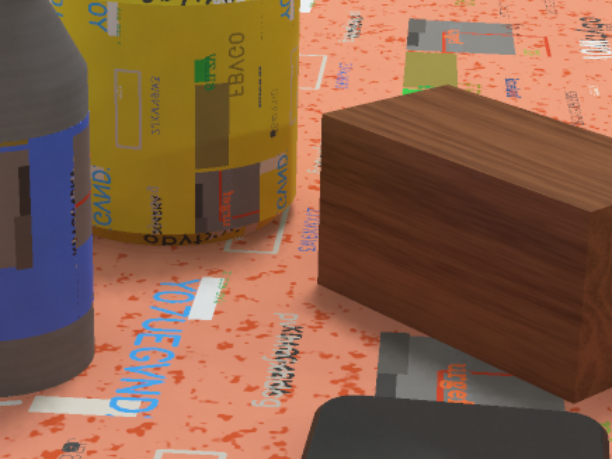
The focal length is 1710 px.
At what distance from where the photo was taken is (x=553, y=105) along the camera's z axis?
65.7 cm

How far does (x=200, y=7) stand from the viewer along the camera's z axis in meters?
0.48

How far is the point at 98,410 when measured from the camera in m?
0.41

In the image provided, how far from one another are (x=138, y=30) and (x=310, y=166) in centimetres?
11.7

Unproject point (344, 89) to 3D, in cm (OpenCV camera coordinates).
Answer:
(1.5, -5.5, 67.2)

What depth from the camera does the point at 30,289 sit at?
410 millimetres

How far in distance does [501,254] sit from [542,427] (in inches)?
2.14

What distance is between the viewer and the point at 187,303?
0.47 m

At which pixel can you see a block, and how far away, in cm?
(514, 236), 42.2 cm

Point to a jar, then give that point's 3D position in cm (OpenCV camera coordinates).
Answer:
[181,56], at (-3.5, -4.9, 48.5)

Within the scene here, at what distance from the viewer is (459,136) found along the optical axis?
17.82 inches

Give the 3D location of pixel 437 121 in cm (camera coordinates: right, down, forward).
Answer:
(3.6, -3.0, 46.5)

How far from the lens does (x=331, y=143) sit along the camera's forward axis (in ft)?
1.54

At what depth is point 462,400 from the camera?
420 mm
